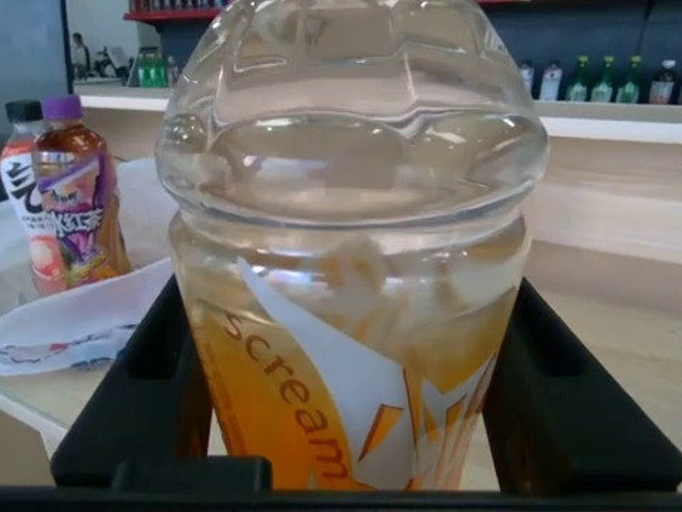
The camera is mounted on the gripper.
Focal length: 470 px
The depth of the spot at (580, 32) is 196.6 cm.
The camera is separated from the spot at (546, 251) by 64.7 cm.
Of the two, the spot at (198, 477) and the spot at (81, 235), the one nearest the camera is the spot at (198, 477).
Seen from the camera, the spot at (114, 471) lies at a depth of 6.3 cm.
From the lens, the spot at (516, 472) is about 8.5 cm away.
